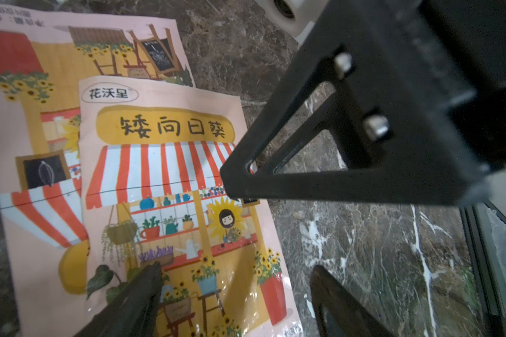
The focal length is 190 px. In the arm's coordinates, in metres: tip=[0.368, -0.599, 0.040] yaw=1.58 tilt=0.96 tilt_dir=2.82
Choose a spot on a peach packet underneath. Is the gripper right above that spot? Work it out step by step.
Peach packet underneath: pixel (24, 131)
Spot straight below the gripper: (220, 272)
Offset right in the picture ≈ -0.108 m
Offset up in the picture ≈ 0.063 m
Picture right, in the arm's axes = (cos(yaw), sin(yaw)) = (cos(1.58), sin(1.58)) = (-0.009, 1.000)
Picture up, in the arm's axes = (-sin(yaw), cos(yaw)) = (-1.000, -0.009)
Move = offset right × picture right + offset up × picture up = -0.108 × (-0.009, 1.000) + 0.063 × (-1.000, -0.009) = (-0.062, -0.109) m
New position = tip + move = (0.368, -0.599) + (-0.062, -0.109) = (0.306, -0.708) m
Length of the move = √((-0.062)² + (-0.109)²) = 0.125 m
Lined up (within 0.02 m)? 0.125 ≥ 0.02, so no
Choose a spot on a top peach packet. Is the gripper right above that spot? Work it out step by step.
Top peach packet: pixel (156, 163)
Spot straight below the gripper: (220, 272)
Offset right in the picture ≈ -0.044 m
Offset up in the picture ≈ 0.056 m
Picture right, in the arm's axes = (cos(yaw), sin(yaw)) = (cos(1.58), sin(1.58)) = (-0.009, 1.000)
Picture up, in the arm's axes = (-sin(yaw), cos(yaw)) = (-1.000, -0.009)
Move = offset right × picture right + offset up × picture up = -0.044 × (-0.009, 1.000) + 0.056 × (-1.000, -0.009) = (-0.056, -0.045) m
New position = tip + move = (0.368, -0.599) + (-0.056, -0.045) = (0.312, -0.644) m
Length of the move = √((-0.056)² + (-0.045)²) = 0.072 m
Lined up (within 0.02 m)? 0.072 ≥ 0.02, so no
